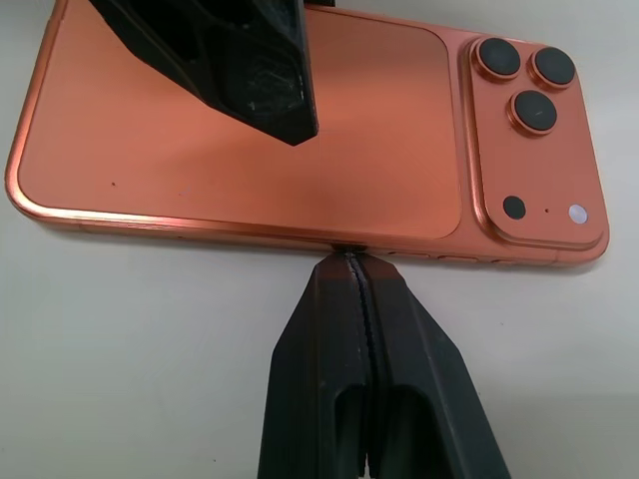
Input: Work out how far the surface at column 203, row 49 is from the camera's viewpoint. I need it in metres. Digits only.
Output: 0.063
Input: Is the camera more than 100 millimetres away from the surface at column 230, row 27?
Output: no
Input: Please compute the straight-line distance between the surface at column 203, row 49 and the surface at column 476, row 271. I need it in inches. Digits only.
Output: 3.5
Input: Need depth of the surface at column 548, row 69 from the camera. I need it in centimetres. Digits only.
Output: 11.7
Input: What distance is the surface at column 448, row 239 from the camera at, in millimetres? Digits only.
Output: 96
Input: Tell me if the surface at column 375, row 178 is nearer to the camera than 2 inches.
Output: no
